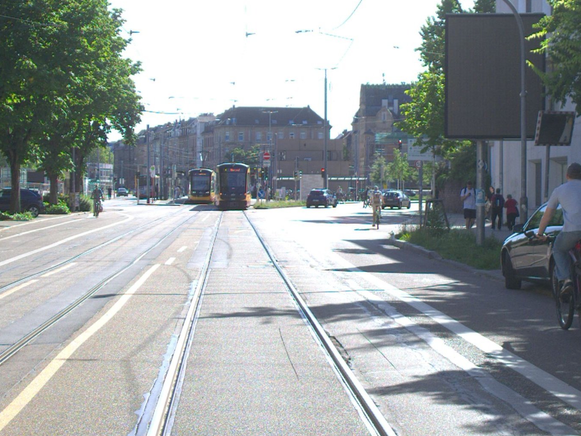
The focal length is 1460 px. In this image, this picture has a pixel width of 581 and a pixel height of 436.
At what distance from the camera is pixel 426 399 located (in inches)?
411

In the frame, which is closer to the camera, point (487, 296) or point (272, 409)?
point (272, 409)

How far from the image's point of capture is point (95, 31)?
5541cm

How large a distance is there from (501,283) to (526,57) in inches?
534

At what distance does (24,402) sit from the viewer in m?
10.3

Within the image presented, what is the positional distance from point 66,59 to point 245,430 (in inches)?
1822

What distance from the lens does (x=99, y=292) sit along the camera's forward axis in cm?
2106

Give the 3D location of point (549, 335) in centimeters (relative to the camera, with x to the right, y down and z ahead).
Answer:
(267, 121, 1517)

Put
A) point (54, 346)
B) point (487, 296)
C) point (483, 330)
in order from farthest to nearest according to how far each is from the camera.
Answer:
1. point (487, 296)
2. point (483, 330)
3. point (54, 346)

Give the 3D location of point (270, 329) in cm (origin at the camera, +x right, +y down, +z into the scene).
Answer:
(-21, 118, 1557)

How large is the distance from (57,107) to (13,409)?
6277cm

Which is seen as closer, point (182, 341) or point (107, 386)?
point (107, 386)

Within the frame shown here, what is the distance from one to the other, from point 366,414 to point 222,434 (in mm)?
1259

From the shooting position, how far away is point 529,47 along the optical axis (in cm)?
3614

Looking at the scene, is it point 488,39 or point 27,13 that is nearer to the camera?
point 488,39

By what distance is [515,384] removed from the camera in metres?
11.1

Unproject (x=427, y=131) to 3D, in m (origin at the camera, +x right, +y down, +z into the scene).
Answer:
(4.79, -2.99, 51.28)

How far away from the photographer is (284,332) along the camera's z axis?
50.5ft

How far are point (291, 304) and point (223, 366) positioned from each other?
659cm

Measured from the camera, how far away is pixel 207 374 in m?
11.9

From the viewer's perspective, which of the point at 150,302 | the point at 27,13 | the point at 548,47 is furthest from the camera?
the point at 27,13

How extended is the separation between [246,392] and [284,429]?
5.85 ft

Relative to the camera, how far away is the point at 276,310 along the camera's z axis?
17.9 meters
